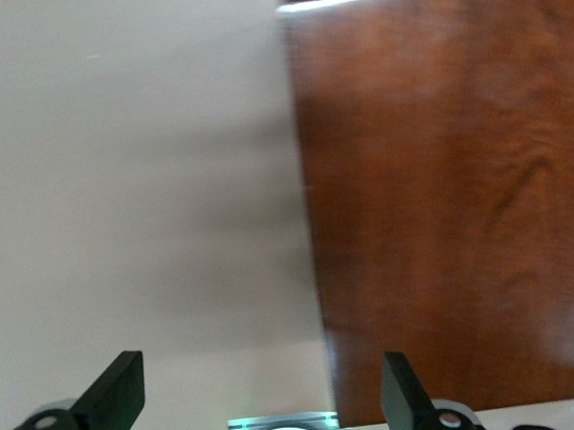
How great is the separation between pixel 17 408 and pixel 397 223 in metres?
0.654

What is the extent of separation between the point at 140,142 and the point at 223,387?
1.242 ft

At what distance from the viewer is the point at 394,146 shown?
258 mm

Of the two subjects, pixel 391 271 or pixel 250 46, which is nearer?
pixel 391 271

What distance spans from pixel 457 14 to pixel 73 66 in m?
0.381

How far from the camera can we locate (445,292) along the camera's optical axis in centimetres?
30.4

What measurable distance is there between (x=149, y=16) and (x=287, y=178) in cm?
22.5

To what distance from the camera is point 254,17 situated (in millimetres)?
411

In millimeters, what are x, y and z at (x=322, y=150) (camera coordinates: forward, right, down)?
(257, 22, -41)

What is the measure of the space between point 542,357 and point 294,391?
37.8 cm

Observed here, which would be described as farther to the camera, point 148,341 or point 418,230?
point 148,341

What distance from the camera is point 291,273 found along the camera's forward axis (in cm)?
53.4

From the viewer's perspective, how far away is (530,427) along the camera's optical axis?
100mm

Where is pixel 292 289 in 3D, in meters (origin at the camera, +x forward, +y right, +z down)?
(0.544, 0.008, 0.099)

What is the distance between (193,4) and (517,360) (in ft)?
1.460

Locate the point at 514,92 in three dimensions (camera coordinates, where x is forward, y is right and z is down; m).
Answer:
(0.246, 0.140, -0.075)

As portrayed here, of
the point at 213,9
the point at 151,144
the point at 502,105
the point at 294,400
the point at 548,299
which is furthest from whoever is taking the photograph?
the point at 294,400

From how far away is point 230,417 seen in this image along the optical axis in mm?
636

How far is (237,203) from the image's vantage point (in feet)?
1.615

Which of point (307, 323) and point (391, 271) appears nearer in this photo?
point (391, 271)

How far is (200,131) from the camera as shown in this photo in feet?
1.498

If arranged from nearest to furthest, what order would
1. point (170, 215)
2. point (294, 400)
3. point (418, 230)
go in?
1. point (418, 230)
2. point (170, 215)
3. point (294, 400)

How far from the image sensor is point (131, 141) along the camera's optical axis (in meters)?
0.459
